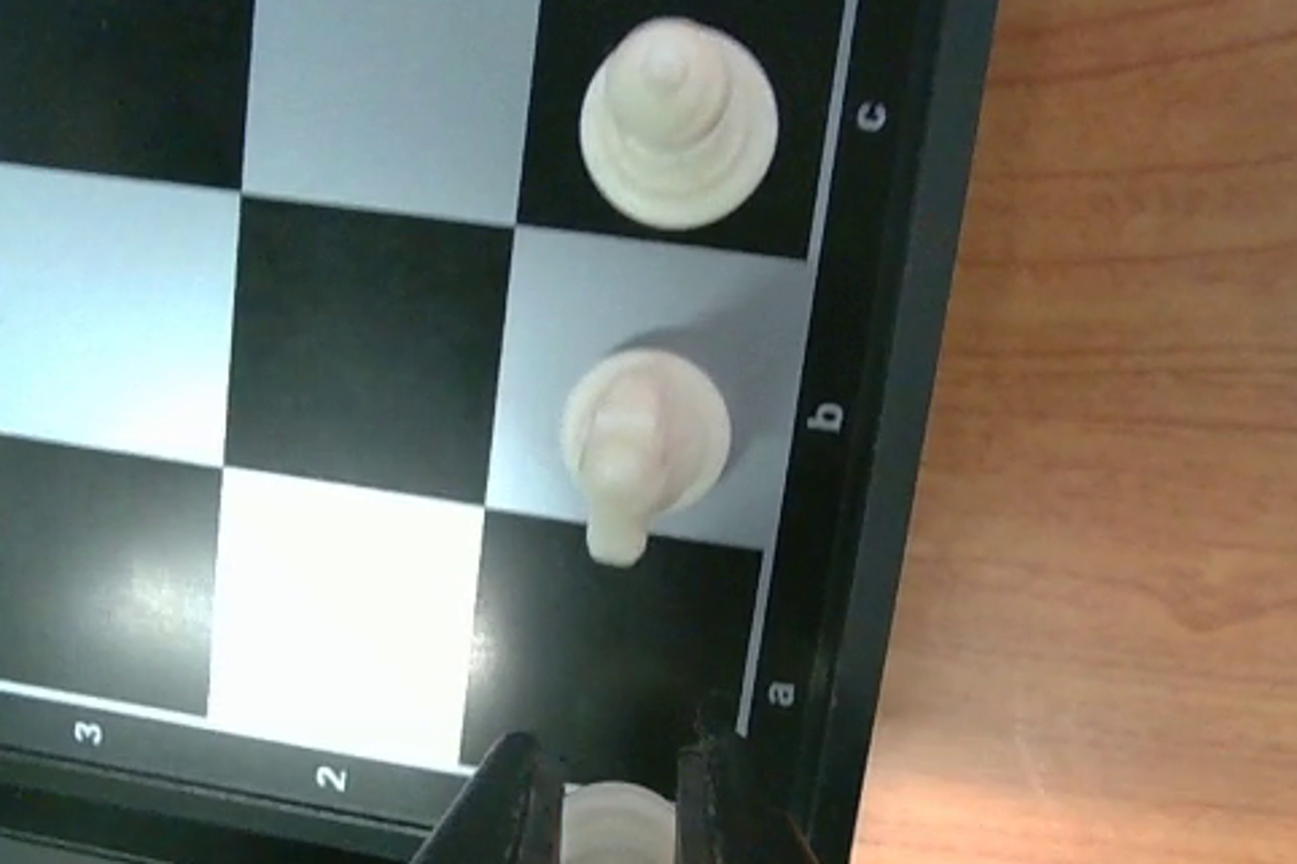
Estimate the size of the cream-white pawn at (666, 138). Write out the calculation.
True size ≈ 2.0 cm
Opposite edges: (612, 200), (746, 49)
Apparent size = √((746 - 612)² + (200 - 49)²) = 202 px
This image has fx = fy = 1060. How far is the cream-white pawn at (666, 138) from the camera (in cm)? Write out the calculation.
Depth = focal length × true size / apparent size = 1060 × 2.0 / 202 = 10.5 cm
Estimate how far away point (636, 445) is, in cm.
8.7
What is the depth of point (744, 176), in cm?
10.5
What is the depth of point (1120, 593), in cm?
13.0
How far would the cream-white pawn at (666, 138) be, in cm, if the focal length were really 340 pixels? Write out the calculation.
Depth = focal length × true size / apparent size = 340 × 2.0 / 202 = 3.4 cm
